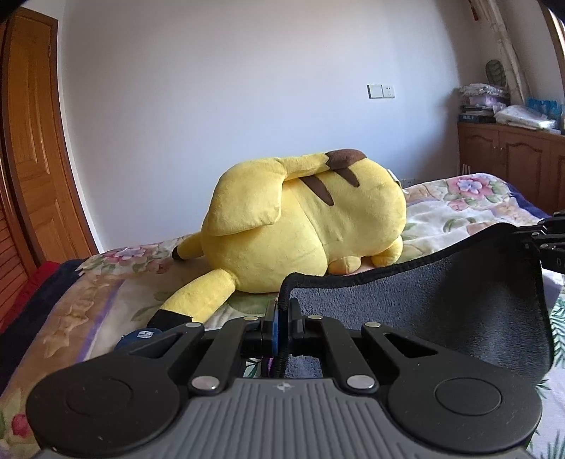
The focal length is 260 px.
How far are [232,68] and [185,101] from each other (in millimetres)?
290

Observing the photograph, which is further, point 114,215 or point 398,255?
point 114,215

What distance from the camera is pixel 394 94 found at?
1200 millimetres

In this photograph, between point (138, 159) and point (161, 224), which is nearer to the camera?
point (138, 159)

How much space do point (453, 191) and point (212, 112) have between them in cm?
112.6

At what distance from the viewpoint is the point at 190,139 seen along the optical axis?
1207 mm

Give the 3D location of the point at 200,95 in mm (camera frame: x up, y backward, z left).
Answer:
(752, -1119, 426)

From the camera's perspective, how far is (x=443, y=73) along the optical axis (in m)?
1.138

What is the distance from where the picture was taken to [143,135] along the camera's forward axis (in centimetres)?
115.8

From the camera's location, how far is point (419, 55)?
1097 mm

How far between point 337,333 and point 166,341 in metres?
0.061

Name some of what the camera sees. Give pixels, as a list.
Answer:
- grey towel [442, 304]

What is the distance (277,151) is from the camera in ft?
4.221

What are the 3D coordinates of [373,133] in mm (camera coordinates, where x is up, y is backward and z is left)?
(608, -1286, -480)

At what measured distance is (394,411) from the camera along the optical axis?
47 mm

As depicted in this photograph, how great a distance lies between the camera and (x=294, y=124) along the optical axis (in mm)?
1239

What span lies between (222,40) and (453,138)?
1.462m

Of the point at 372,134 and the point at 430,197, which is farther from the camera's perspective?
the point at 372,134
